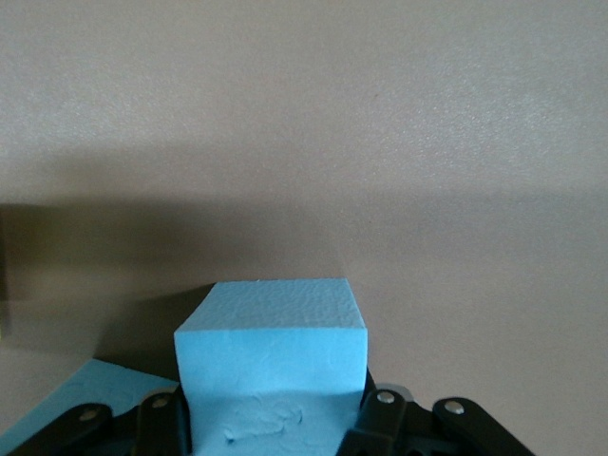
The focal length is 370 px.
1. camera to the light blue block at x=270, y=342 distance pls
About 10.5cm
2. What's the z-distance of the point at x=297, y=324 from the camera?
About 10.8cm
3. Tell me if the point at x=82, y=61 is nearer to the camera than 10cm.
No
